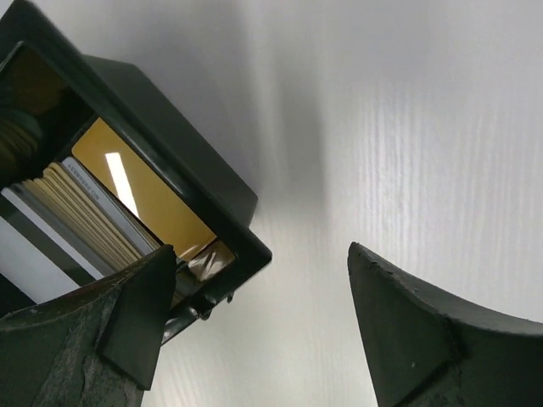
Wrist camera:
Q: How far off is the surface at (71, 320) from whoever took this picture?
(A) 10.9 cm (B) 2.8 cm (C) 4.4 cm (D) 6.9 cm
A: D
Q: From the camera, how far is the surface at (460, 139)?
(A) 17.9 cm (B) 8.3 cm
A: A
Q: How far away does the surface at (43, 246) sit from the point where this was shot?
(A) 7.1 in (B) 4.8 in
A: A
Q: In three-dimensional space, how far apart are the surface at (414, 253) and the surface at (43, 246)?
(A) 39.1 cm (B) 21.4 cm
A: B
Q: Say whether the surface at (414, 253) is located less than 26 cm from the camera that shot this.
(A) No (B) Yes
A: B
